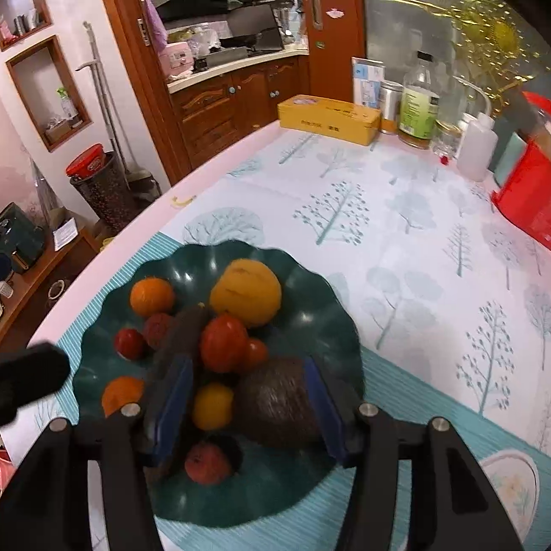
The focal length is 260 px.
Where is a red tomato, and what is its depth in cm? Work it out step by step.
Location: (225, 335)
Opposite edges: (217, 372), (229, 315)
Apparent size = √((229 - 217)² + (372 - 315)²) = 58 px
Actual size ≈ 3.8 cm
Depth = focal length × actual size / apparent size = 260 × 3.8 / 58 = 17.0 cm
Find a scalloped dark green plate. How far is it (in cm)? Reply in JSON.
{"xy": [312, 322], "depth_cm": 19.9}
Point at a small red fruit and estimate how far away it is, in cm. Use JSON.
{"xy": [128, 343], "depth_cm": 20.0}
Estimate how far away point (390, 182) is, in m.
0.302
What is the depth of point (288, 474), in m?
0.139
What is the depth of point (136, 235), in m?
0.310
